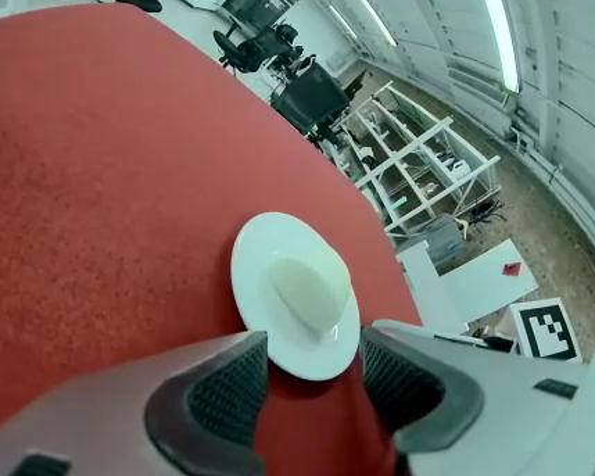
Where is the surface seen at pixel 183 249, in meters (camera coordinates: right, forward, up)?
(-0.069, 0.118, -0.007)

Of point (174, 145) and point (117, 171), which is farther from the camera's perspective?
point (174, 145)

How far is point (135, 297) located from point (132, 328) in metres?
0.015

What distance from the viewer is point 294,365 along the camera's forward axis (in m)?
0.127

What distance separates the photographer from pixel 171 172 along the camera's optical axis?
0.445 feet

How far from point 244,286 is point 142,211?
77 mm

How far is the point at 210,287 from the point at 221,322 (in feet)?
0.071

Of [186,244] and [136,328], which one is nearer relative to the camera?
[136,328]

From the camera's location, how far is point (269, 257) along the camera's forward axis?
0.536 feet

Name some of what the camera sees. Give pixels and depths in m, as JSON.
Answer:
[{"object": "plate", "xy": [278, 328], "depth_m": 0.136}]

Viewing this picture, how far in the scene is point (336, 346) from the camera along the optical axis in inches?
6.54

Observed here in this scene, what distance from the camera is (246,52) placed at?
169.8 centimetres

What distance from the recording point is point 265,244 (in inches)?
6.48

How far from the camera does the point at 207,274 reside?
0.403 feet

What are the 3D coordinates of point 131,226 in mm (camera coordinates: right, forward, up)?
(-91, 99, 5)

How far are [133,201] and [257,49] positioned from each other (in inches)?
96.35

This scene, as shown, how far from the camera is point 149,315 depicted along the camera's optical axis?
0.087 metres
